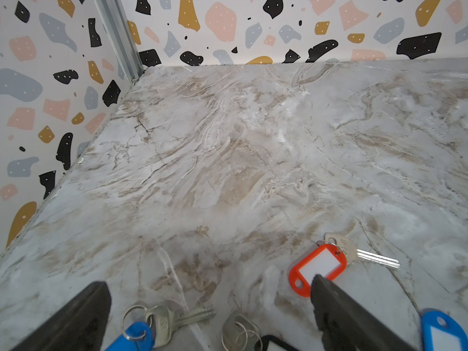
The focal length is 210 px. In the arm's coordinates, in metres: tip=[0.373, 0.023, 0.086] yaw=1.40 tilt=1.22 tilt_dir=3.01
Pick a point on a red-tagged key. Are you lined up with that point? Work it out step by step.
Red-tagged key: pixel (325, 263)
Going straight down, the gripper lands at: (222, 324)
Error right in the image ≈ 0.083 m
Error up in the image ≈ 0.035 m
Image right, in the arm's axes = (cos(yaw), sin(yaw)) = (cos(1.40), sin(1.40)) = (0.170, 0.985)
Image up, in the arm's axes = (-sin(yaw), cos(yaw)) = (-0.985, 0.170)
Move = error right × image right + error up × image up = 0.083 × (0.170, 0.985) + 0.035 × (-0.985, 0.170) = (-0.020, 0.088) m
New position = tip + move = (0.373, 0.023) + (-0.020, 0.088) = (0.353, 0.111) m
Distance to move = √((-0.020)² + 0.088²) = 0.090 m
Lined up (within 0.02 m)? 0.090 ≥ 0.02, so no
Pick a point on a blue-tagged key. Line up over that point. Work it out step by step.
Blue-tagged key: pixel (444, 336)
Going straight down, the gripper lands at: (222, 324)
Error right in the image ≈ 0.140 m
Error up in the image ≈ -0.009 m
Image right, in the arm's axes = (cos(yaw), sin(yaw)) = (cos(1.40), sin(1.40)) = (0.170, 0.985)
Image up, in the arm's axes = (-sin(yaw), cos(yaw)) = (-0.985, 0.170)
Move = error right × image right + error up × image up = 0.140 × (0.170, 0.985) + (-0.009) × (-0.985, 0.170) = (0.033, 0.136) m
New position = tip + move = (0.373, 0.023) + (0.033, 0.136) = (0.406, 0.159) m
Distance to move = √(0.033² + 0.136²) = 0.140 m
Lined up before the move (within 0.02 m)? 0.140 ≥ 0.02, so no
